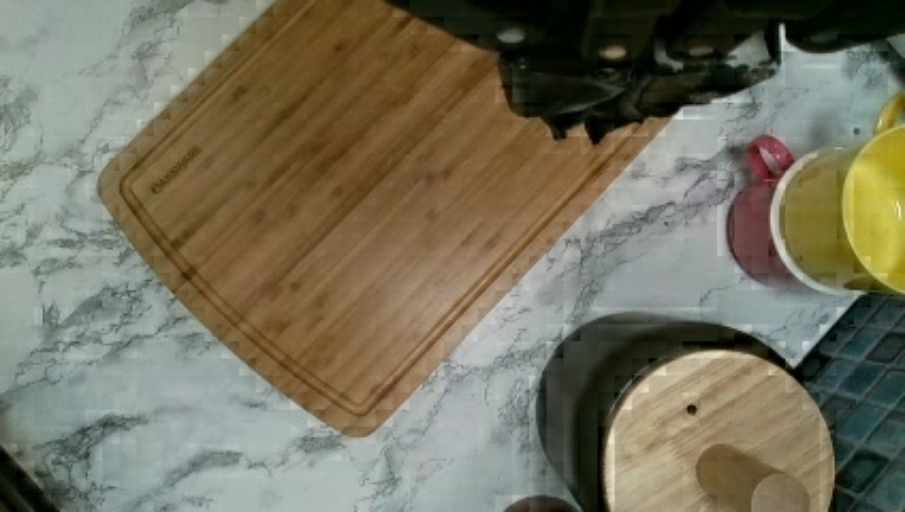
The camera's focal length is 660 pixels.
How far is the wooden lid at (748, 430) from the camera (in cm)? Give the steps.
Real size ≈ 13.6 cm
Opposite edges: (609, 430), (827, 430)
Apparent size = 827 − 609 = 218 px
Depth = focal length × real size ÷ apparent size = 660 × 13.6 ÷ 218 = 41.2 cm
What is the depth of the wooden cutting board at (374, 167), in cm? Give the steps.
Real size ≈ 29.7 cm
Opposite edges: (239, 40), (506, 292)
Apparent size = √((506 − 239)² + (292 − 40)²) = 367 px
Depth = focal length × real size ÷ apparent size = 660 × 29.7 ÷ 367 = 53.4 cm
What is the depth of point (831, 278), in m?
0.457
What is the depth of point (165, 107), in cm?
53.2
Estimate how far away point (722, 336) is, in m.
0.419
